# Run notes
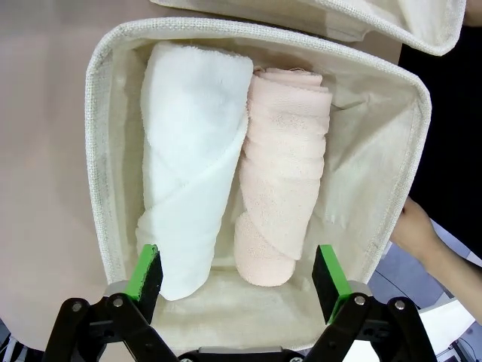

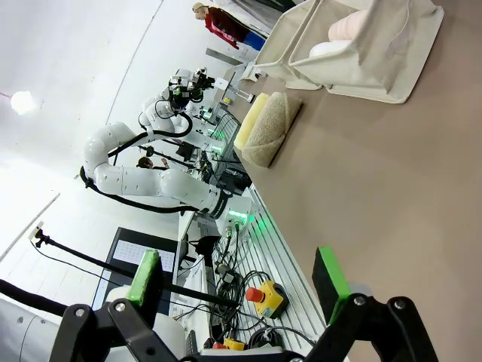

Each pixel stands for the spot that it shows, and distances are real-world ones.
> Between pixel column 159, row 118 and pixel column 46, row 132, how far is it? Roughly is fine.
About 4164 mm, straight-line.
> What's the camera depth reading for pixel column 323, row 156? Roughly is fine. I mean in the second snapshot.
532 mm.
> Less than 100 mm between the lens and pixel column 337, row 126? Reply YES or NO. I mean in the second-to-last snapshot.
NO
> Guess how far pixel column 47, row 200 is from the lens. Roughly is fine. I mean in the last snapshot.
Maybe 3150 mm.
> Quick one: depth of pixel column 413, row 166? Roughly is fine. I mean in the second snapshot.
Maybe 314 mm.
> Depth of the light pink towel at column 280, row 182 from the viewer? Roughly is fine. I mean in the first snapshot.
The light pink towel at column 280, row 182 sits about 214 mm away.
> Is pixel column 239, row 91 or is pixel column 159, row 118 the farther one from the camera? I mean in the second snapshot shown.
The farther one is pixel column 239, row 91.
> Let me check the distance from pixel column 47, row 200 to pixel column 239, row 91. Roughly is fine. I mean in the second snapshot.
~2988 mm
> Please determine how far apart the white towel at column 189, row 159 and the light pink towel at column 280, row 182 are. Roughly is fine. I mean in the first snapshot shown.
It comes to 74 mm.
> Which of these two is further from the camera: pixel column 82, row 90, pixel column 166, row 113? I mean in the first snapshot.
Pixel column 82, row 90, I'd say.
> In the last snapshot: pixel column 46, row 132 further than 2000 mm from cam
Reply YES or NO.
YES
